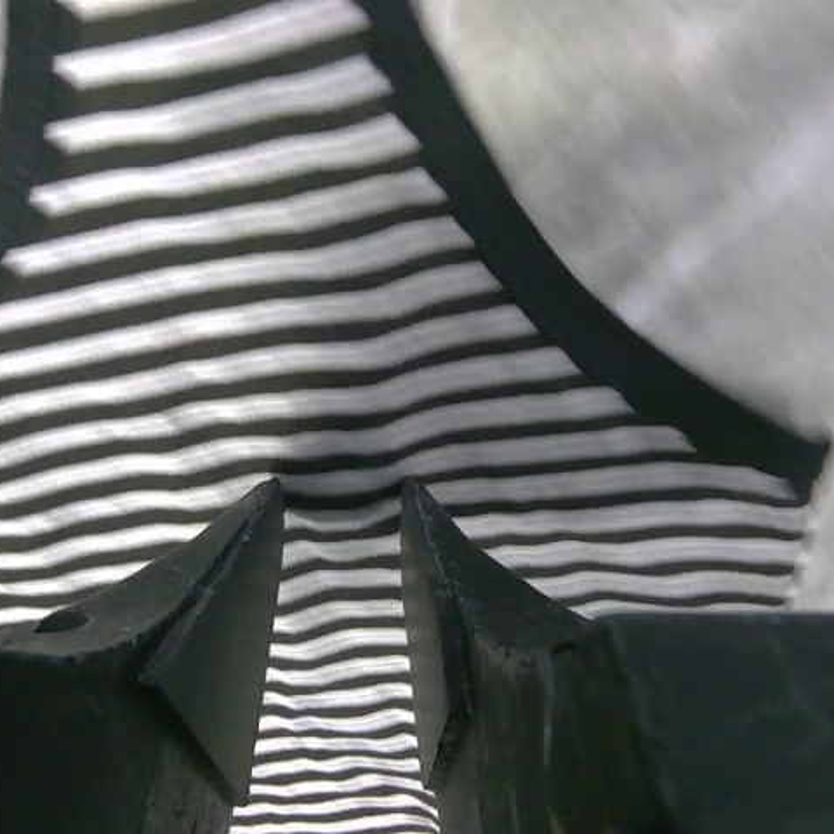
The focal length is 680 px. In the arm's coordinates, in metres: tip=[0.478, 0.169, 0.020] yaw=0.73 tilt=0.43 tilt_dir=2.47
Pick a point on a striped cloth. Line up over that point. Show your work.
Striped cloth: at (238, 291)
Going straight down, the gripper lands at: (340, 490)
Gap right in the picture ~ -0.019 m
Gap up in the picture ~ 0.045 m
Picture right, in the arm's axes = (cos(yaw), sin(yaw)) = (cos(0.73), sin(0.73)) = (0.745, 0.667)
Picture up, in the arm's axes = (-sin(yaw), cos(yaw)) = (-0.667, 0.745)
Move = gap right * picture right + gap up * picture up = -0.019 * (0.745, 0.667) + 0.045 * (-0.667, 0.745) = (-0.044, 0.021) m
New position = tip + move = (0.478, 0.169) + (-0.044, 0.021) = (0.434, 0.190) m
Distance to move = sqrt((-0.044)**2 + 0.021**2) = 0.049 m
Lined up to begin with (within 0.02 m)? 0.049 >= 0.02, so no
